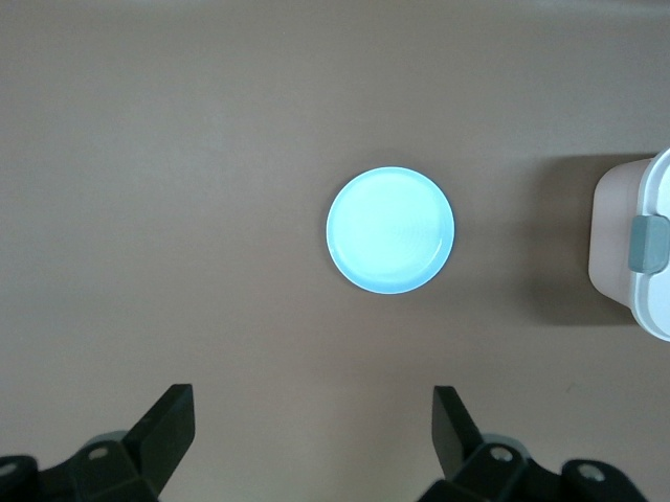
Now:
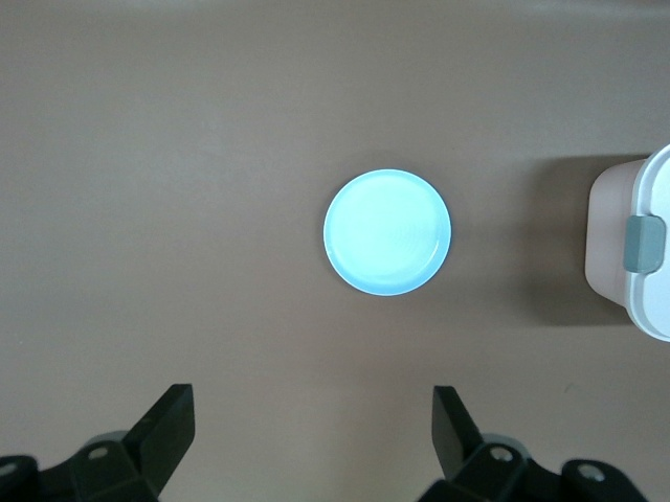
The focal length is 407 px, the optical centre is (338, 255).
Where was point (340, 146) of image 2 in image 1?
[344, 144]
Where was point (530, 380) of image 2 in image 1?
[532, 379]
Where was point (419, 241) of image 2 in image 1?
[422, 239]
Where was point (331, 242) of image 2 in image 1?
[333, 239]
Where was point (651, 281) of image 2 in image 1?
[656, 282]
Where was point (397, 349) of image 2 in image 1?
[399, 348]
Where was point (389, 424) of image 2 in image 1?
[391, 422]
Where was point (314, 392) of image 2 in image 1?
[315, 390]
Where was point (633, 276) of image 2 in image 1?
[638, 276]
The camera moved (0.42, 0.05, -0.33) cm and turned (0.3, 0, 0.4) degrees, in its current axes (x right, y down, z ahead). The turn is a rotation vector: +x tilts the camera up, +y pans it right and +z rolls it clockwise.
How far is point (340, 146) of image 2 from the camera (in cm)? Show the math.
Match in image 1: (344, 144)
Lens distortion: small
With the camera's turn undone = (344, 144) rotated by (-0.3, 0, -0.4) degrees = (343, 146)
Parallax in x = 343 - 340 = 3 px, too small to triangulate
Estimated depth ≈ 59.6 cm
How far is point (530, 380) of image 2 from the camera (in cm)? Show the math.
Match in image 1: (532, 379)
Lens distortion: small
With the camera's turn undone = (532, 379) rotated by (-0.3, 0, -0.4) degrees = (533, 380)
Parallax in x = 533 - 530 = 3 px, too small to triangulate
Estimated depth ≈ 64.4 cm
